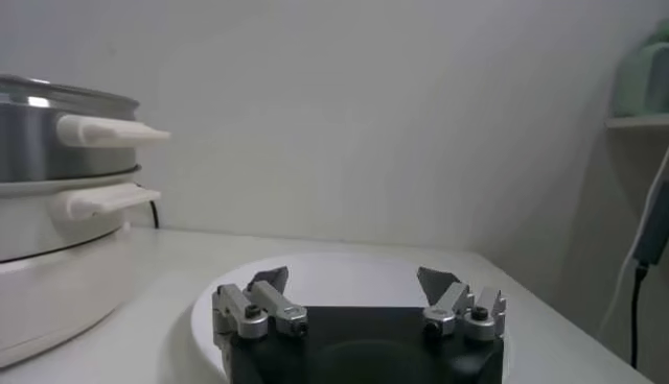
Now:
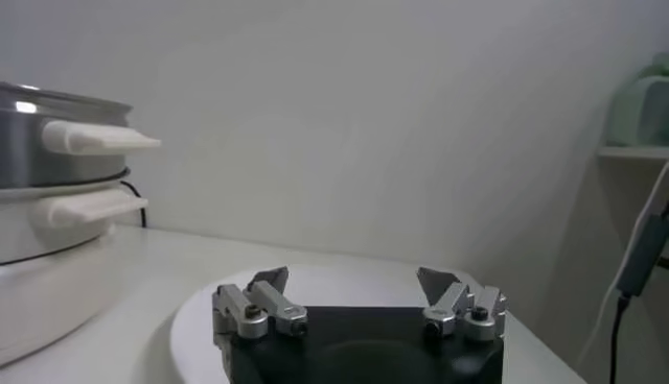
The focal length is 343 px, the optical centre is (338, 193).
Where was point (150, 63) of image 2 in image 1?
[152, 64]
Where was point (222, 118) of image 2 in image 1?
[226, 114]
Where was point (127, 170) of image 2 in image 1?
[138, 166]
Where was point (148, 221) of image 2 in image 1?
[161, 221]
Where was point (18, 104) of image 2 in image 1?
[32, 99]
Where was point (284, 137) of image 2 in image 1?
[289, 129]
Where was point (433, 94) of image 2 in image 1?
[434, 77]
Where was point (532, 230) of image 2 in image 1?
[543, 207]
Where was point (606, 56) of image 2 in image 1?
[608, 27]
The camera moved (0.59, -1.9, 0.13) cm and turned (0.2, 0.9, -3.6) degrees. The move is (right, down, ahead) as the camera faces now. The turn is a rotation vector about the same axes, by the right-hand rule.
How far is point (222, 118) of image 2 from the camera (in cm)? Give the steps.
Match in image 1: (226, 114)
Lens distortion: small
With the camera's turn undone = (226, 114) rotated by (-0.2, -0.9, 3.6) degrees = (225, 108)
Shift in y = 108 − 118 = -10 px
Pixels from centre = 108 − 193 = -85 px
Depth = (focal length × move down − pixels from centre × move ahead) ÷ shift = (343 × (-1.9) − (-85) × 0.13) ÷ (-10) = (-651.7 − (-11.05)) ÷ (-10) = -640.65 ÷ (-10) = 64.1 cm
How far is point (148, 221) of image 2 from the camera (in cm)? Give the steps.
Match in image 1: (161, 221)
Lens distortion: small
With the camera's turn undone = (161, 221) rotated by (-0.2, -0.9, 3.6) degrees = (153, 211)
Shift in y = 211 − 221 = -10 px
Pixels from centre = 211 − 193 = 18 px
Depth = (focal length × move down − pixels from centre × move ahead) ÷ shift = (343 × (-1.9) − 18 × 0.13) ÷ (-10) = (-651.7 − 2.34) ÷ (-10) = -654.04 ÷ (-10) = 65.4 cm
